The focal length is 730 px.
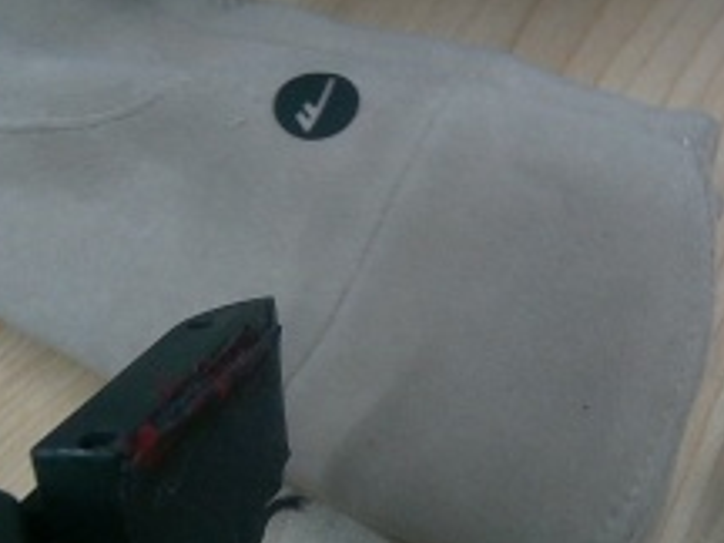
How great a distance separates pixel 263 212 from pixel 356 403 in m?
0.035

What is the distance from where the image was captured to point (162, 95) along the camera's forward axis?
142 millimetres

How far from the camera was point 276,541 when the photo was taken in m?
0.126

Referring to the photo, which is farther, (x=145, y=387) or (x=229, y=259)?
(x=229, y=259)

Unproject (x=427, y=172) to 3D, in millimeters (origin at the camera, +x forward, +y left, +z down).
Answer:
(111, -10, -15)

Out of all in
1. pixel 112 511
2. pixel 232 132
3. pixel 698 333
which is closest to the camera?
pixel 112 511

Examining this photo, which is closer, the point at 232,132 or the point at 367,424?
the point at 367,424

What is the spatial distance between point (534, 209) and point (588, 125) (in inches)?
0.66

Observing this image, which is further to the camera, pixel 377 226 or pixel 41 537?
pixel 377 226

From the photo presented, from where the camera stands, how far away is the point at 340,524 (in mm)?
124

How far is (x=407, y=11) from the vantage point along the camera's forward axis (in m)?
0.185

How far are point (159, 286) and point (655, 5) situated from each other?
4.91 inches

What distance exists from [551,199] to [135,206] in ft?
0.233

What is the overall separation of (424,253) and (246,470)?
40mm

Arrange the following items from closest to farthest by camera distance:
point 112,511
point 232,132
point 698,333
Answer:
1. point 112,511
2. point 698,333
3. point 232,132

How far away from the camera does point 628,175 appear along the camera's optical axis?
102 mm

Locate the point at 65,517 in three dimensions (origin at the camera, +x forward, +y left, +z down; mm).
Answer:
(67, 25, 22)

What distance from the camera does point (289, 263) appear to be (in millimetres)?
114

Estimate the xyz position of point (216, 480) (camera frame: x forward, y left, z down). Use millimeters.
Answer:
(78, 15, 22)

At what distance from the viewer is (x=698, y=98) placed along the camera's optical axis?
0.146m

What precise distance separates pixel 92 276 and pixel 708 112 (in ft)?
0.397

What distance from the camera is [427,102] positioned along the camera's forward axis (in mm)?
118

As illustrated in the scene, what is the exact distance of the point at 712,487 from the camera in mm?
107
